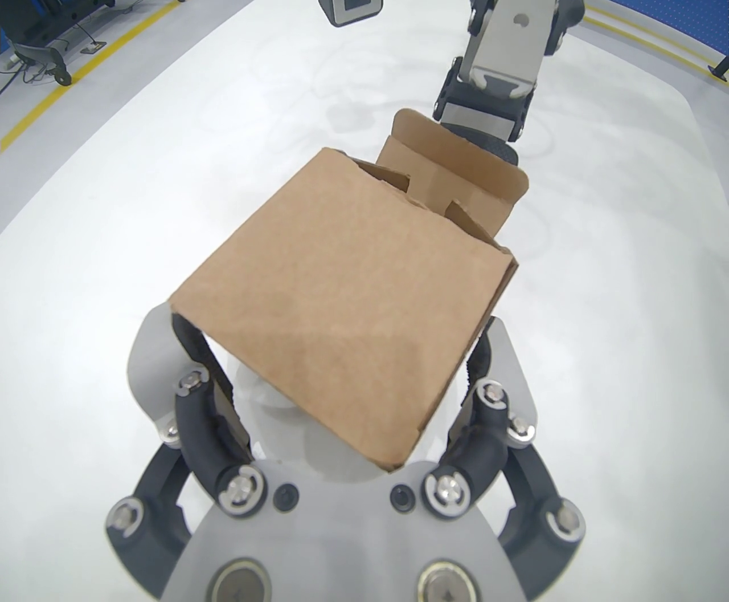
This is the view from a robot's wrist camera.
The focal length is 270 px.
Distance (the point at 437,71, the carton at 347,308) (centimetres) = 32.1
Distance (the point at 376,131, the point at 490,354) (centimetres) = 21.3
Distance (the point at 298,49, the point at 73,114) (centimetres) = 156.3
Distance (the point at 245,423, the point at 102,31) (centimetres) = 255.1
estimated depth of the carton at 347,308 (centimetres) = 8.2
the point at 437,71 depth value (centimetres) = 27.0
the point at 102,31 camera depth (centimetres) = 139.6
